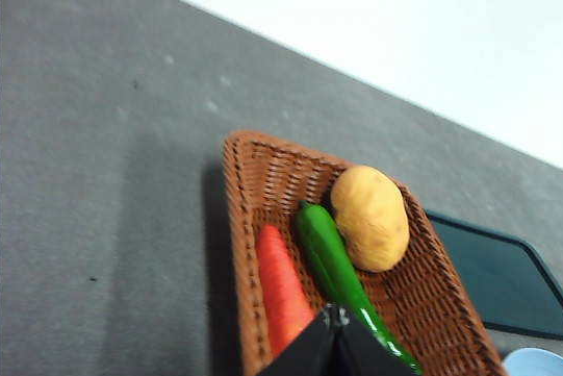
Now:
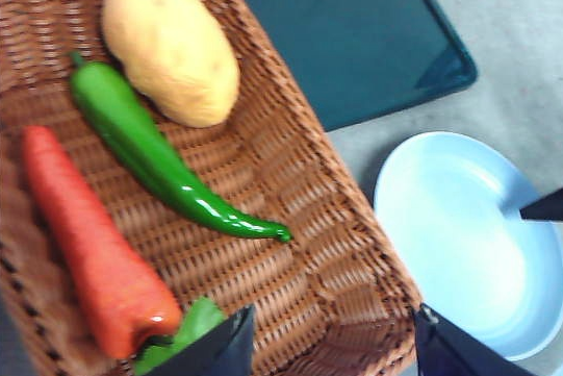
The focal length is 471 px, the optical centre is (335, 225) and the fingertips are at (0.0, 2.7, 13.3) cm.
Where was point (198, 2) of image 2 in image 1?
[399, 191]
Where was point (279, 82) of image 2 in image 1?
[438, 255]
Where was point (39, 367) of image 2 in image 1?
[248, 337]
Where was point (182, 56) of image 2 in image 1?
[381, 213]
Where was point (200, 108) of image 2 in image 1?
[378, 252]
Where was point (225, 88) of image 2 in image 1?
[399, 244]
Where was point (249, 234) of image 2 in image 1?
[391, 353]
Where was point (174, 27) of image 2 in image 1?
[382, 195]
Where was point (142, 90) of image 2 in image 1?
[342, 230]
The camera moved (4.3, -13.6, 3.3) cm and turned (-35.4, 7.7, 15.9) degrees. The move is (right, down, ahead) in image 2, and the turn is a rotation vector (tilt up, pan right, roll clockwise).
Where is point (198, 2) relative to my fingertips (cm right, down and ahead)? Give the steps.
In image 1: (399, 191)
Lens distortion: small
Corrected for the turn = (399, 191) rotated by (35.4, -7.7, -15.9) degrees = (279, -171)
Shift in y = -171 - 2 = -173 px
Pixels from centre = -171 - 225 = -396 px
Depth = (focal length * move down - pixels from centre * move ahead) / shift = (471 * (-13.6) - (-396) * 3.3) / (-173) = (-6405.6 - (-1306.8)) / (-173) = -5098.8 / (-173) = 29.5 cm
Right of the camera ≈ -8.5 cm
Down from the camera ≈ -13.8 cm
Offset = (right, down, depth) - fingertips = (-8.5, -13.8, 29.5) - (0.0, 2.7, 13.3) = (-8.5, -16.5, 16.2) cm
Would the fingertips close on that exact spot? no
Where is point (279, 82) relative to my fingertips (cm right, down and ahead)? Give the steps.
In image 1: (438, 255)
Lens distortion: small
Corrected for the turn = (438, 255) rotated by (35.4, -7.7, -15.9) degrees = (344, -88)
Shift in y = -88 - 82 = -170 px
Pixels from centre = -88 - 225 = -313 px
Depth = (focal length * move down - pixels from centre * move ahead) / shift = (471 * (-13.6) - (-313) * 3.3) / (-170) = (-6405.6 - (-1032.9)) / (-170) = -5372.7 / (-170) = 31.6 cm
Right of the camera = (x - centre x) * depth / focal length = (279 - 335) * 31.6 / 471 = -3.8 cm
Down from the camera = (y - centre y) * depth / focal length = (82 - 225) * 31.6 / 471 = -9.6 cm
Offset = (right, down, depth) - fingertips = (-3.8, -9.6, 31.6) - (0.0, 2.7, 13.3) = (-3.8, -12.3, 18.3) cm
Would the fingertips close on that exact spot? no
